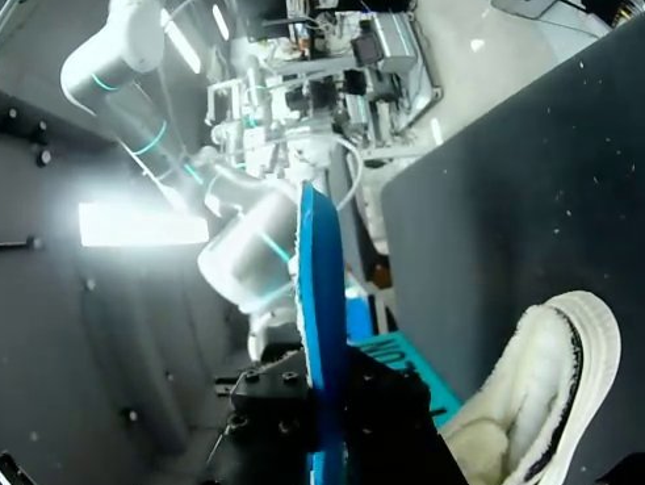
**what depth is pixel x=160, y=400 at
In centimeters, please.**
254.4 centimeters

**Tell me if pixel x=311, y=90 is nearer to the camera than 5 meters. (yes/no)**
Yes

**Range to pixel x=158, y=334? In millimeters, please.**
3308 millimeters

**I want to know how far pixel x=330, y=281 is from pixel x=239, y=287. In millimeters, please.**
264 millimeters

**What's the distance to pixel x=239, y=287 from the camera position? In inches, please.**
13.2 inches

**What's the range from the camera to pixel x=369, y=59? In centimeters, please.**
151.4 centimeters

